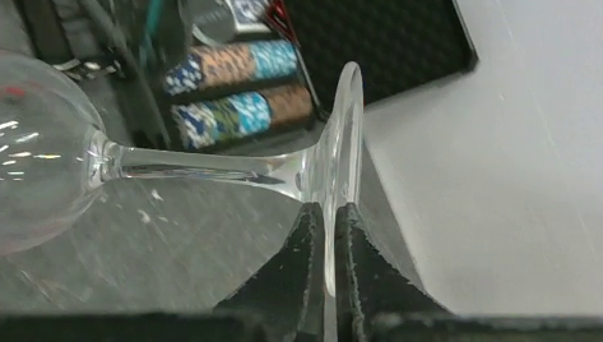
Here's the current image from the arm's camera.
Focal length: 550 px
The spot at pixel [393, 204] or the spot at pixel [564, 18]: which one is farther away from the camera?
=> The spot at pixel [393, 204].
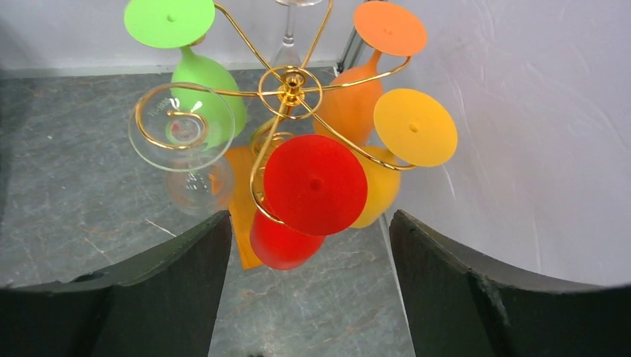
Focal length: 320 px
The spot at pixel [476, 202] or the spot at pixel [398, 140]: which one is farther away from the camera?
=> The spot at pixel [476, 202].
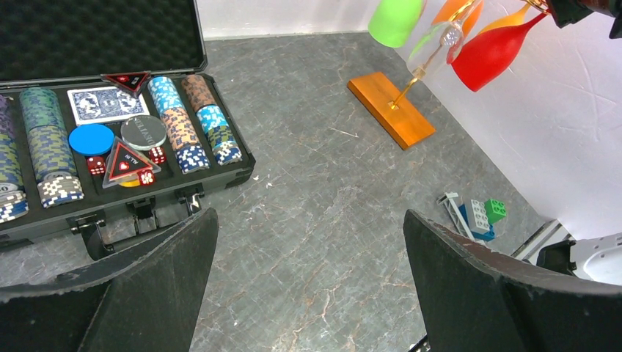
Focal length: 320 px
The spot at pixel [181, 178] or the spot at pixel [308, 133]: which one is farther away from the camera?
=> The spot at pixel [308, 133].
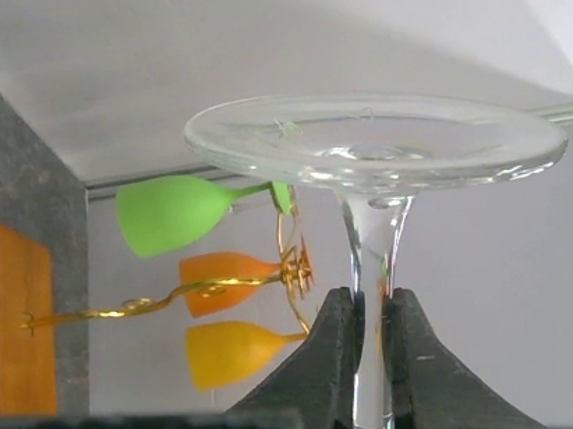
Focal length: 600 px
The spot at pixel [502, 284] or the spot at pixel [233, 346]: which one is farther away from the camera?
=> The spot at pixel [502, 284].
